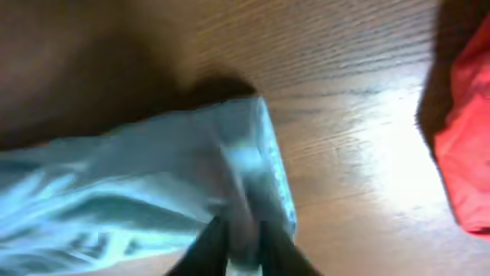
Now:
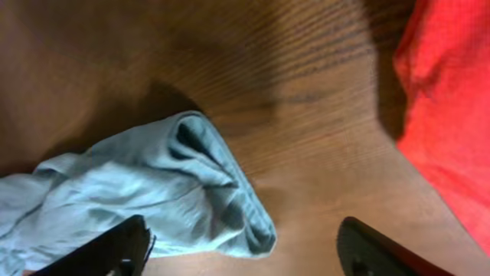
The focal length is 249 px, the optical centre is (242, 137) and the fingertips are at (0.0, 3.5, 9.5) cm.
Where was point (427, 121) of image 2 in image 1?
[472, 119]
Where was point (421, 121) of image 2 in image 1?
[465, 118]
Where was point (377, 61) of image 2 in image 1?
[432, 68]
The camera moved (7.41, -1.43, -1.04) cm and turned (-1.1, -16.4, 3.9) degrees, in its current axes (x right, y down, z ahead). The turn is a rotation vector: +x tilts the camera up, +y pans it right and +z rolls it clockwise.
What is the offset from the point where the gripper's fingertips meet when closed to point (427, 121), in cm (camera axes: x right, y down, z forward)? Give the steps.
Same point in image 1: (472, 119)
Lens distortion: small
Corrected for the turn = (472, 119) rotated by (1.1, 16.4, -3.9) degrees = (656, 80)
Disparity in x = 656 - 427 = 229 px
Pixels from centre = 656 - 242 = 414 px
Depth = (focal length * move right - pixels from centre * move ahead) / disparity = (249 * 7.41 - 414 * (-1.04)) / 229 = (1845.09 - (-430.56)) / 229 = 2275.65 / 229 = 9.9 cm
Right of the camera = (x - centre x) * depth / focal length = (427 - 242) * 9.9 / 249 = 7.4 cm
Down from the camera = (y - centre y) * depth / focal length = (121 - 137) * 9.9 / 249 = -0.6 cm
Offset = (right, down, depth) - fingertips = (7.4, -0.6, 9.9) - (0.0, 3.5, 9.5) = (7.4, -4.1, 0.4) cm
Between the fingers? no
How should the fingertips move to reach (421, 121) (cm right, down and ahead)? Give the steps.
Same point in image 1: (465, 118)
Lens distortion: small
Corrected for the turn = (465, 118) rotated by (1.1, 16.4, -3.9) degrees = (642, 80)
Disparity in x = 642 - 421 = 221 px
Pixels from centre = 642 - 242 = 400 px
Depth = (focal length * move right - pixels from centre * move ahead) / disparity = (249 * 7.41 - 400 * (-1.04)) / 221 = (1845.09 - (-416)) / 221 = 2261.09 / 221 = 10.2 cm
Right of the camera = (x - centre x) * depth / focal length = (421 - 242) * 10.2 / 249 = 7.3 cm
Down from the camera = (y - centre y) * depth / focal length = (121 - 137) * 10.2 / 249 = -0.7 cm
Offset = (right, down, depth) - fingertips = (7.3, -0.7, 10.2) - (0.0, 3.5, 9.5) = (7.3, -4.2, 0.7) cm
Between the fingers? no
